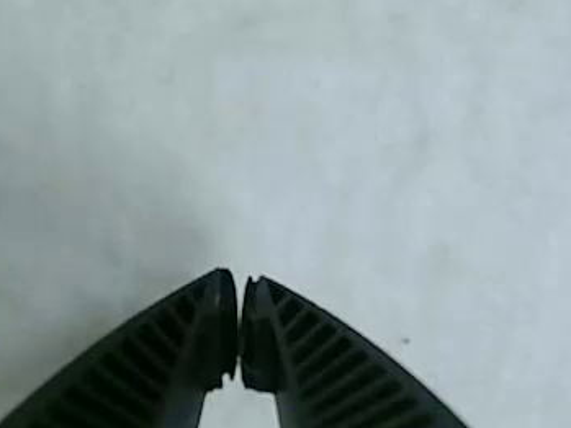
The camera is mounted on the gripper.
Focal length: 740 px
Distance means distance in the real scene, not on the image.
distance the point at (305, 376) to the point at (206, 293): 2.7cm.
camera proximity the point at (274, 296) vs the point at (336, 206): The point at (274, 296).
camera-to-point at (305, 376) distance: 10.4cm.
